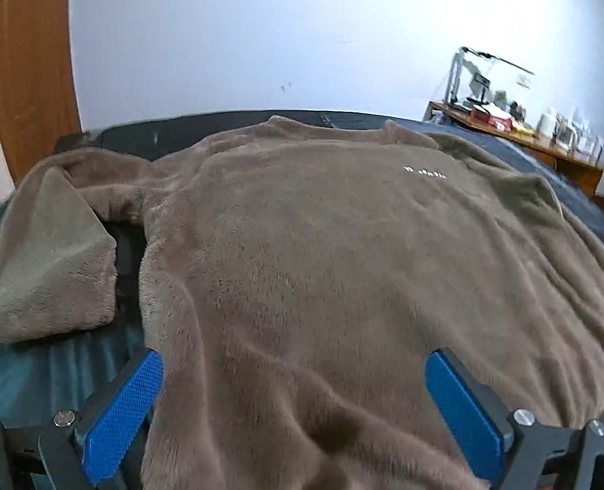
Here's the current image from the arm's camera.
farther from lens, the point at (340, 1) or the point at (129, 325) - the point at (340, 1)
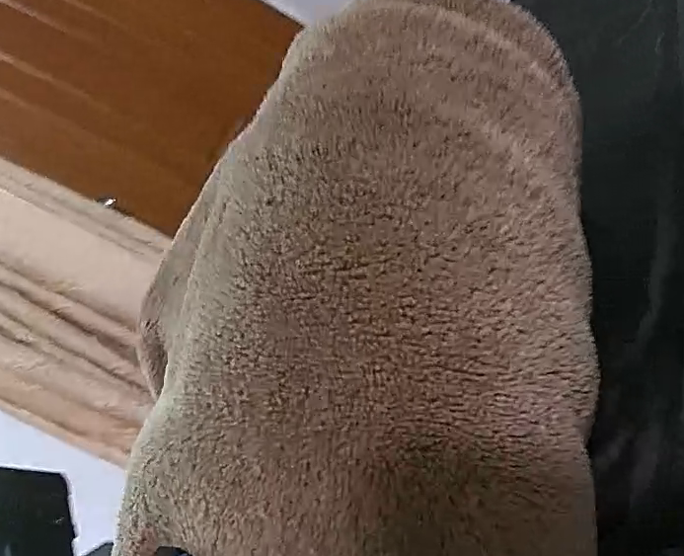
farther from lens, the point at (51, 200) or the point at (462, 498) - the point at (51, 200)
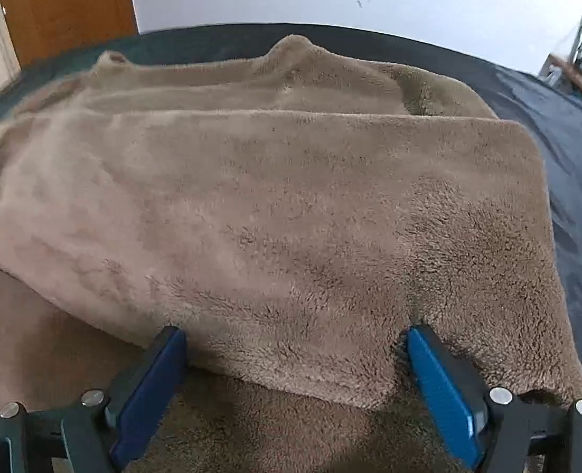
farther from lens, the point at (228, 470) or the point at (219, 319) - the point at (219, 319)
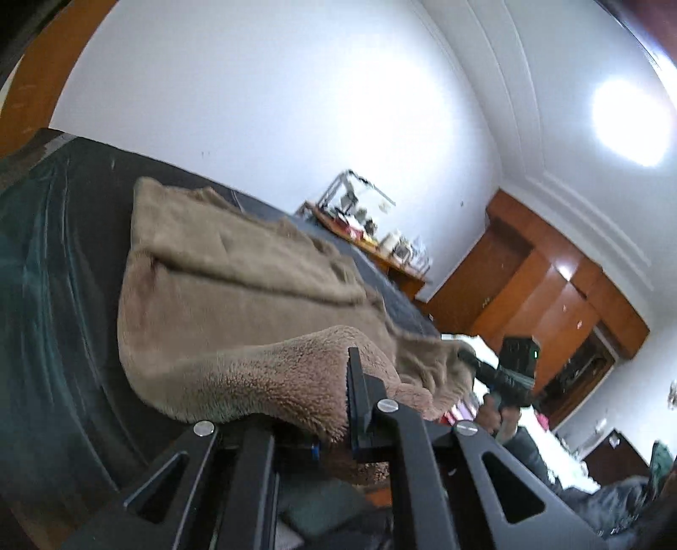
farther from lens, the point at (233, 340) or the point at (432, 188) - the point at (432, 188)
